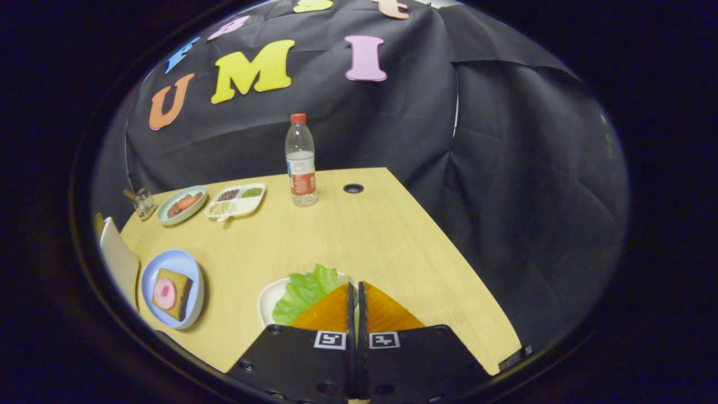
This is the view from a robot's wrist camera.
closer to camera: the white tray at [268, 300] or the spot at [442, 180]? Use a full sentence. Comparing the white tray at [268, 300] with the spot at [442, 180], the nearer to the camera is the white tray at [268, 300].
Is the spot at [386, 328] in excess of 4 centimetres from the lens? Yes.
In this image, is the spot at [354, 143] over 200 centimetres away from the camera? No.
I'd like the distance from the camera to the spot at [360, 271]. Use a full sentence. The range from the camera to the spot at [360, 271] is 27 centimetres.
